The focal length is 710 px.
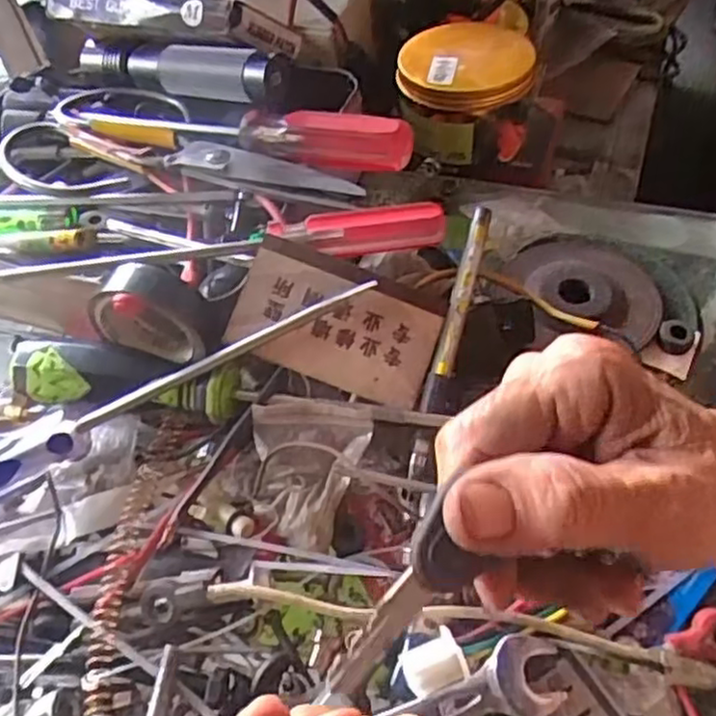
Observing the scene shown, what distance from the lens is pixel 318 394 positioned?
315 millimetres

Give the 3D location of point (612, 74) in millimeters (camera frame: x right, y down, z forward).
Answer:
(254, -283, 702)

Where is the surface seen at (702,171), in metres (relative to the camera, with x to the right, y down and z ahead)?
(0.860, -0.468, 1.774)

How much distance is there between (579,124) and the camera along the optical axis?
656 millimetres

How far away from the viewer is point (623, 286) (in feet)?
1.23

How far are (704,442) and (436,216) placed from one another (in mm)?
168

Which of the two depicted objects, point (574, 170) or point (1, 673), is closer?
point (1, 673)

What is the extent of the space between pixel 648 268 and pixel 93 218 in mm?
314

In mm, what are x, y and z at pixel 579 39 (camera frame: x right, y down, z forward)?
(227, -327, 716)

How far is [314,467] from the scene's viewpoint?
0.30 meters

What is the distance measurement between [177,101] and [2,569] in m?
0.28

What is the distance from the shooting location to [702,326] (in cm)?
36.9

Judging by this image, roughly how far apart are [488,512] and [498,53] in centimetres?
34.5

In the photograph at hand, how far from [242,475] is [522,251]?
7.79 inches

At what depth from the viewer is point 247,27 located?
376 mm

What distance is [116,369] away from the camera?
12.42 inches

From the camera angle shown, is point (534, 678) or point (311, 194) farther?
point (311, 194)

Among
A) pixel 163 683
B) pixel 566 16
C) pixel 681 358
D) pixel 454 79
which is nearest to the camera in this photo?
pixel 163 683

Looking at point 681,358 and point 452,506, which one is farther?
point 681,358

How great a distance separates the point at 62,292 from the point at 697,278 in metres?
0.34

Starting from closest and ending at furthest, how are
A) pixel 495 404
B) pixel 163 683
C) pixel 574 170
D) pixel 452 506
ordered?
pixel 452 506 → pixel 495 404 → pixel 163 683 → pixel 574 170

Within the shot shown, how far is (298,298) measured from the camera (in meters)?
0.31

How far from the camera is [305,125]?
0.36 m
